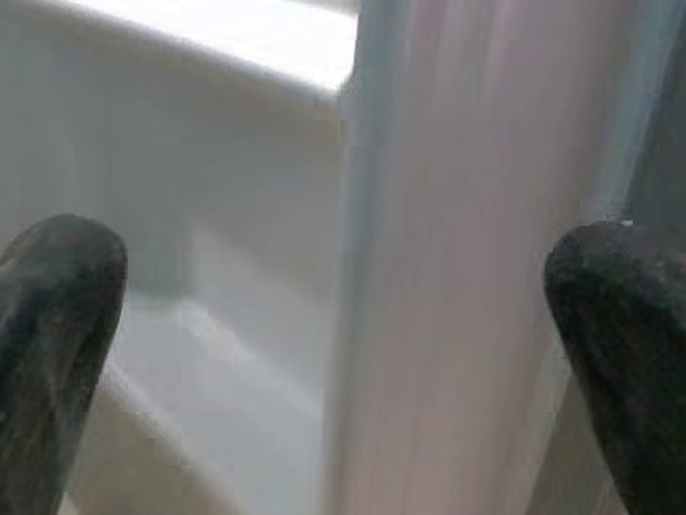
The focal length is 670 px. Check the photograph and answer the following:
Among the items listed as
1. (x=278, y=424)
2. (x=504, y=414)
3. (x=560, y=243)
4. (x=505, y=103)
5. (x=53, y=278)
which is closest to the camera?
(x=53, y=278)

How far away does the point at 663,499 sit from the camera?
0.081 metres

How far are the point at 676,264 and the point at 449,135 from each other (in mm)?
74

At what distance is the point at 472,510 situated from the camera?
220 millimetres

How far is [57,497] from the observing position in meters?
0.079

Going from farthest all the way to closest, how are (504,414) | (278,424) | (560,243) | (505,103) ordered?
(278,424) → (504,414) → (505,103) → (560,243)

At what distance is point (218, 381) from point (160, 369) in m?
0.035

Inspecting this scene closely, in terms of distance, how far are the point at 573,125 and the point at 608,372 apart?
78 mm

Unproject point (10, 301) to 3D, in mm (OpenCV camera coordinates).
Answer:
(-34, 5, 67)

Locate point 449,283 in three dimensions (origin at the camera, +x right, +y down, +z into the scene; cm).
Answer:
(2.6, 0.6, 17.4)

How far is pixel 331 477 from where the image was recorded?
22.9 centimetres

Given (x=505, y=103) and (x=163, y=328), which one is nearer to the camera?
(x=505, y=103)

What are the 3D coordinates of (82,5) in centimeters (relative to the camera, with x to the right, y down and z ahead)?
(-11.3, -10.9, 27.6)

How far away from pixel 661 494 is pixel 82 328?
0.071 metres

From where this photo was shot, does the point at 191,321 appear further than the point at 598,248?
Yes

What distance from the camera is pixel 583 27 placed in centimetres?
14.0

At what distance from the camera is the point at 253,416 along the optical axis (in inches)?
13.28

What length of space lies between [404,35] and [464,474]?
13.5 cm

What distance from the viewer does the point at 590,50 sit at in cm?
14.3

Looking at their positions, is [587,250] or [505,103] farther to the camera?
[505,103]

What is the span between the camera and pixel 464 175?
0.514ft

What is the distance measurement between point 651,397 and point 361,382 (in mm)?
122

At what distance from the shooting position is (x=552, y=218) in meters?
0.163
